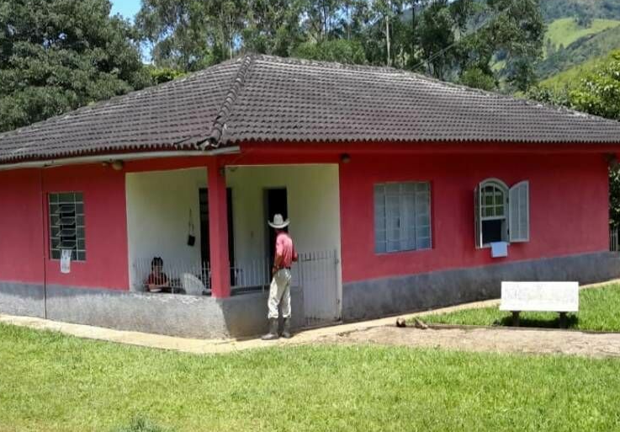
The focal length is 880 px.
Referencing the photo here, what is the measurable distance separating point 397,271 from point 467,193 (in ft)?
7.13

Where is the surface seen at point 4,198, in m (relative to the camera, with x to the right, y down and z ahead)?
(-5.67, -0.32, 16.61)

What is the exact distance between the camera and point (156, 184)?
584 inches

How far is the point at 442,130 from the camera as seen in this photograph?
1451 centimetres

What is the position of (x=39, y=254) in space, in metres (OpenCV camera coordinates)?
(-4.75, 0.69, 15.68)

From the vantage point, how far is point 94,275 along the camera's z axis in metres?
14.5

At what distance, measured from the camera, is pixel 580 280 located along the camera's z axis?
17.5 metres

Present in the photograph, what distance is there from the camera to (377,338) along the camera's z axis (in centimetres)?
1170

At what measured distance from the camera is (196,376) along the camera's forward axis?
9527mm

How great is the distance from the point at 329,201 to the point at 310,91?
2461 millimetres

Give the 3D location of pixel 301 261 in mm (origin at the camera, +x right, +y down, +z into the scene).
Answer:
(-126, 696, 13409)

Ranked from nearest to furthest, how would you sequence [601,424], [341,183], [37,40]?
1. [601,424]
2. [341,183]
3. [37,40]

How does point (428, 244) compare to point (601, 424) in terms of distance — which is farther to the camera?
point (428, 244)

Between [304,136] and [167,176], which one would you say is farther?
[167,176]

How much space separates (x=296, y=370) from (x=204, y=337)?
119 inches

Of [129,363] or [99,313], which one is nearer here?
[129,363]

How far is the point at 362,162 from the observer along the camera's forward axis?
44.9 feet

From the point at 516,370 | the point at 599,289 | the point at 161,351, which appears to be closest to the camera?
the point at 516,370

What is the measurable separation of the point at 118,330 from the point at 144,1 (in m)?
40.9

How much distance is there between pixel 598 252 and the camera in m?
18.0

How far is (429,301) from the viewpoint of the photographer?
14527 mm

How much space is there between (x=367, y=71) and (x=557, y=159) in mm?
4317

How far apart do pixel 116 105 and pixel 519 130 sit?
24.5ft
